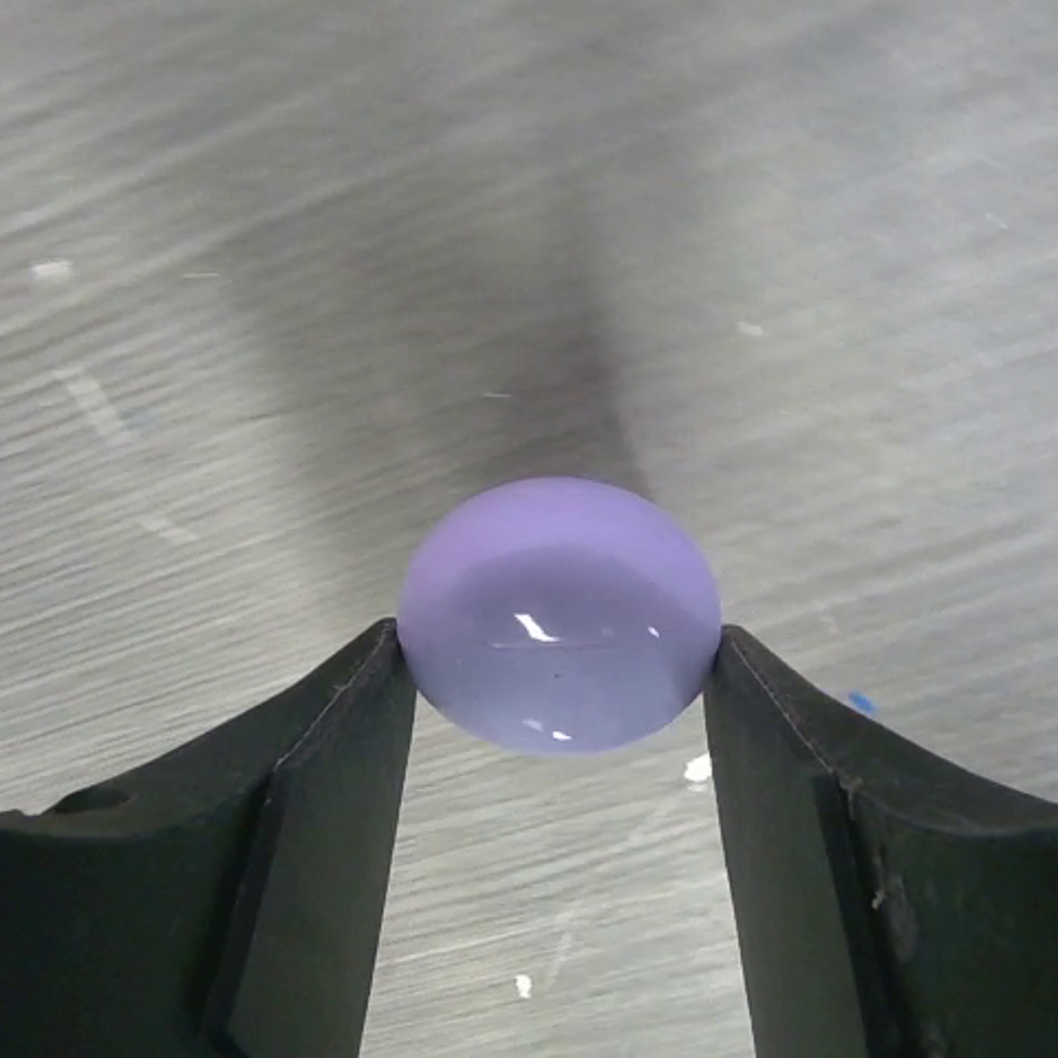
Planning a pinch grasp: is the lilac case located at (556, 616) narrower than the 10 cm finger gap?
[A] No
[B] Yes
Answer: [B]
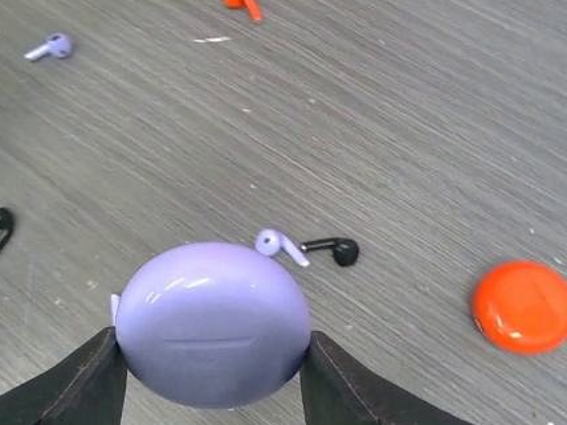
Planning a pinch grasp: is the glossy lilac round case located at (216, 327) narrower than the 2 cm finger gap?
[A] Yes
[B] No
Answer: [B]
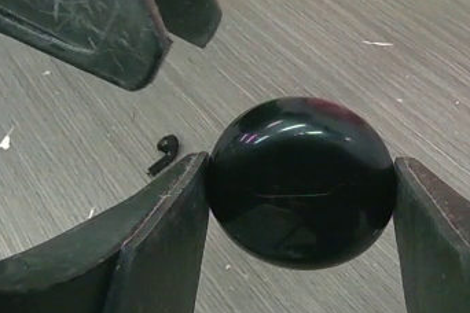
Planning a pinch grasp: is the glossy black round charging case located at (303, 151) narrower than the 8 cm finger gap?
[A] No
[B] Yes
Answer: [B]
